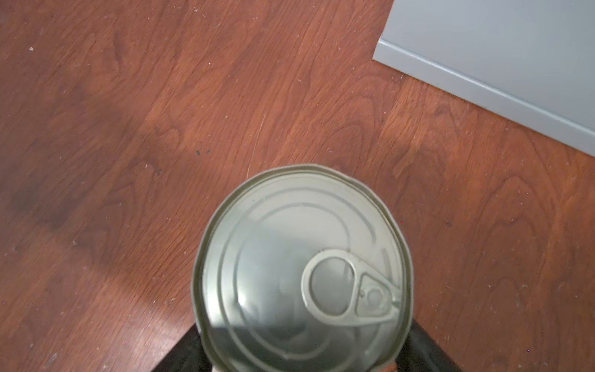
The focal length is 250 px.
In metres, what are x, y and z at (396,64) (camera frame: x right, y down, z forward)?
(0.085, -0.098, 0.216)

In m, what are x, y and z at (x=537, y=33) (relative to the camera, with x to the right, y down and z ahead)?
(0.142, -0.084, 0.146)

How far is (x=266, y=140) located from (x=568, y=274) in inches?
9.61

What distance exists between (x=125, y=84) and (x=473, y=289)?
12.69 inches

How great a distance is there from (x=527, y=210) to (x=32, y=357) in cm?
37.6

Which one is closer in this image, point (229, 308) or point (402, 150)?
point (229, 308)

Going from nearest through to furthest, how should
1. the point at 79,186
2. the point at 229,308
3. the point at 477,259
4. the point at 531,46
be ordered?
the point at 229,308 → the point at 531,46 → the point at 477,259 → the point at 79,186

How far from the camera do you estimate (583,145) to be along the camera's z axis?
0.193 meters

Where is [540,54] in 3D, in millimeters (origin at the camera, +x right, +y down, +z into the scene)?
(152, -77, 155)

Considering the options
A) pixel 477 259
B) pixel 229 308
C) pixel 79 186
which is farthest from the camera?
pixel 79 186

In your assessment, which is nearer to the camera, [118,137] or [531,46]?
[531,46]

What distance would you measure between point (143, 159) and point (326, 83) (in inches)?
6.46

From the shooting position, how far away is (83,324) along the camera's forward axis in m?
0.187

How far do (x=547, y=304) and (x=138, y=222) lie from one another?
30.7 centimetres

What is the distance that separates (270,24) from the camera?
0.775 ft

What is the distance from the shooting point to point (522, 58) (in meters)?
0.162

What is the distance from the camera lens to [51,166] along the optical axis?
21.5 cm

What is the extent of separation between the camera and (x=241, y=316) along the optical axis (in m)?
0.077

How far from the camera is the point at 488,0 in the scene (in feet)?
0.473

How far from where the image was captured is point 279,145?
0.210m

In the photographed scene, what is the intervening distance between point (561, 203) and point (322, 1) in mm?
256

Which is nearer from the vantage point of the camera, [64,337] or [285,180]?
[285,180]

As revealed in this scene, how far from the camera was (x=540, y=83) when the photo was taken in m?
0.170
